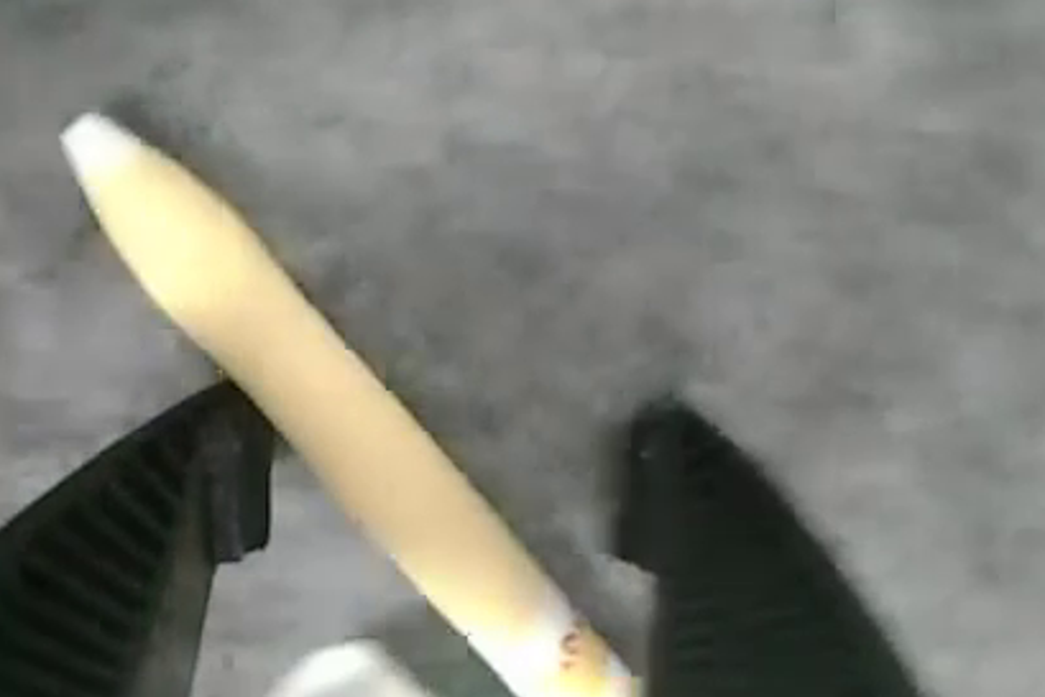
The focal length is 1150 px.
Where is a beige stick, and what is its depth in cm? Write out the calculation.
Pixel: (297, 356)
Edges: (320, 478), (402, 404)
Apparent size = √((402 - 320)² + (478 - 404)²) = 110 px
Real size ≈ 1.1 cm
Depth = focal length × real size / apparent size = 1150 × 1.1 / 110 = 11.5 cm
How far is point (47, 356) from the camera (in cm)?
11.5
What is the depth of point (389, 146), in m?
0.11
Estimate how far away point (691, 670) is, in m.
0.09
